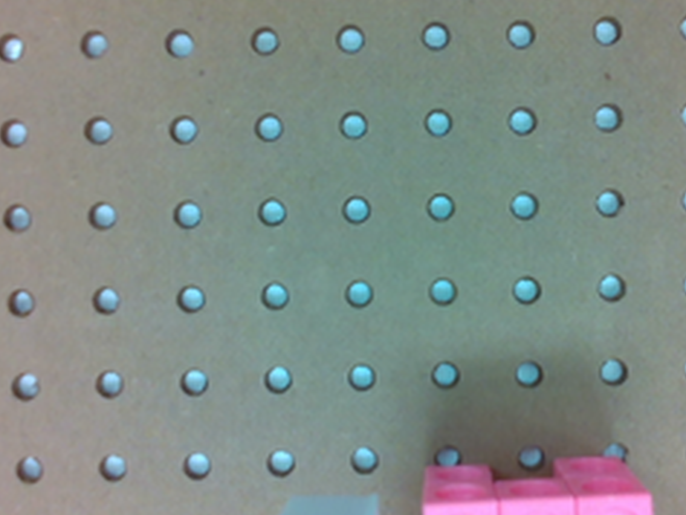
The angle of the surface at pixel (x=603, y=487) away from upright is 1°.
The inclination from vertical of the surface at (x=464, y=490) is 0°.
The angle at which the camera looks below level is 84°.
